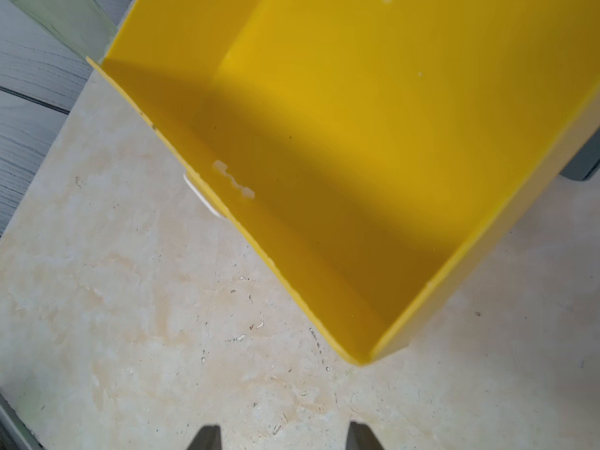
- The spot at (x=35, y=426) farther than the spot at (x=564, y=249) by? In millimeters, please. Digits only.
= 112
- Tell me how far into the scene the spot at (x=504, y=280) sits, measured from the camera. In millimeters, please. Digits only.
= 232
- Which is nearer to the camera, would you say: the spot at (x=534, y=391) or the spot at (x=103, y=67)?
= spot at (x=103, y=67)
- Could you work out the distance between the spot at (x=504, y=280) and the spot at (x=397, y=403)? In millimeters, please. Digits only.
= 109
